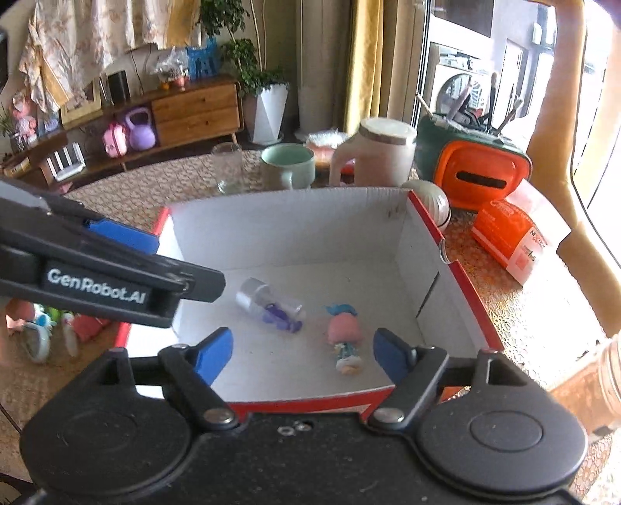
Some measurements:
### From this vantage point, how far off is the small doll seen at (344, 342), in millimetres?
approx. 265 millimetres

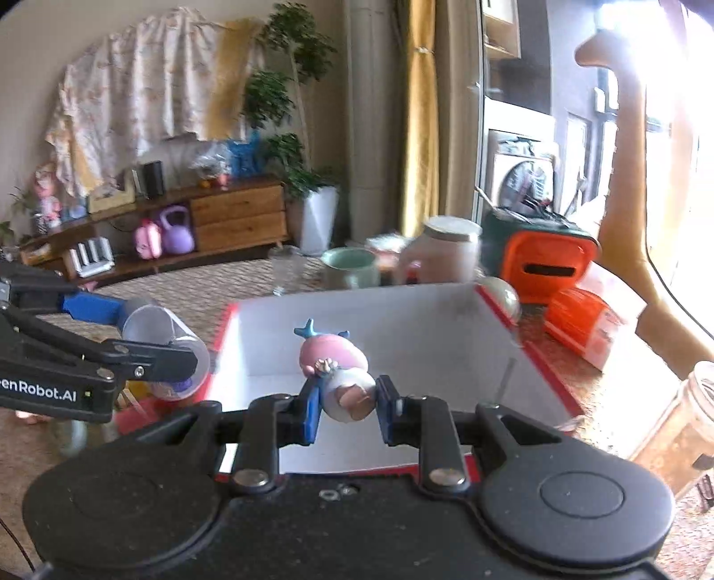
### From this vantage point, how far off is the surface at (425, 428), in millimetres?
approx. 79 millimetres

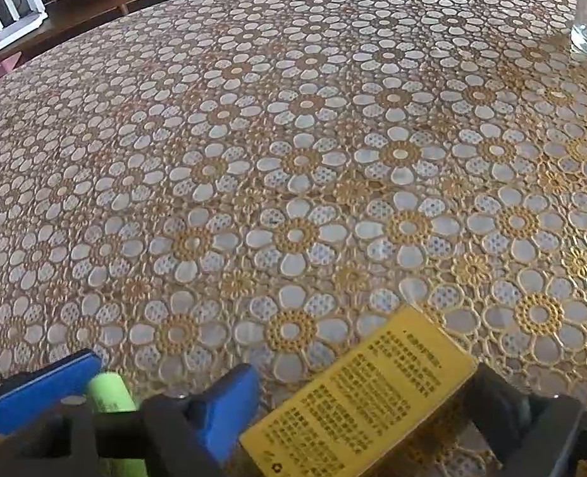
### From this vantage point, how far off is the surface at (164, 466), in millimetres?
approx. 68 millimetres

